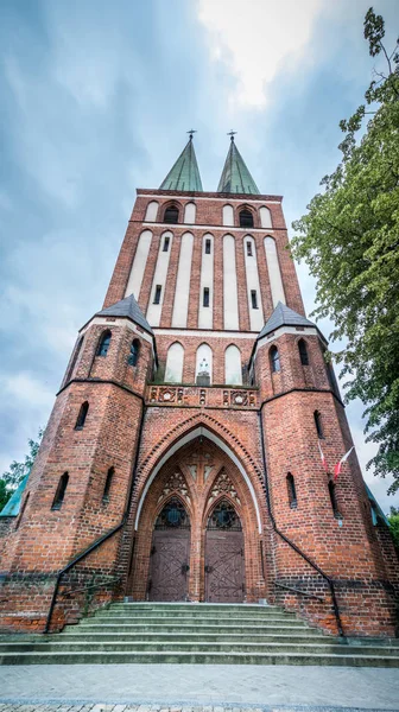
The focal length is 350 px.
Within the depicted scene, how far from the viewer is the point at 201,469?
35.7ft

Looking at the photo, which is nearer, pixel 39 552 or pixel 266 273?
pixel 39 552

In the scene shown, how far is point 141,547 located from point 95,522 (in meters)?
2.45

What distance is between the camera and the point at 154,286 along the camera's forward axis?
15.1m

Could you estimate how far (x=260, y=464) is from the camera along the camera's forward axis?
964 centimetres

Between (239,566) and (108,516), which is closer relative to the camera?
(108,516)

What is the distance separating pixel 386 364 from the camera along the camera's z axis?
7258 mm

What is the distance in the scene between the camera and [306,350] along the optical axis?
10.7 metres

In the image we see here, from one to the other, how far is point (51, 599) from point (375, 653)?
18.7ft

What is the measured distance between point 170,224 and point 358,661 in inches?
691

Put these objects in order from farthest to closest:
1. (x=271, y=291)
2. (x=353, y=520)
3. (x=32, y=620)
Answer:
(x=271, y=291) > (x=353, y=520) > (x=32, y=620)

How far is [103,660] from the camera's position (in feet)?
16.6

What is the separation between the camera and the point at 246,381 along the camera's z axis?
12.3m

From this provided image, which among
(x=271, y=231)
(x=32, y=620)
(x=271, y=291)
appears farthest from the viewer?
(x=271, y=231)

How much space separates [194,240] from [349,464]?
41.7ft

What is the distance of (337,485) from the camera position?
8.05 metres

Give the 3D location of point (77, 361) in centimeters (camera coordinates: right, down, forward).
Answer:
(-360, 16, 1023)

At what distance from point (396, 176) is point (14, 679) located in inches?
405

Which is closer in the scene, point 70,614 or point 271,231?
point 70,614

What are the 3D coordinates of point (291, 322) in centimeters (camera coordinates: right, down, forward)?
(297, -109, 1118)

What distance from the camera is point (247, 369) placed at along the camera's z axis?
41.1ft

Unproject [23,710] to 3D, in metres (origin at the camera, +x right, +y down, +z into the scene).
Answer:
(-1.66, 3.34, 3.26)

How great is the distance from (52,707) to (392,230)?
26.4 ft
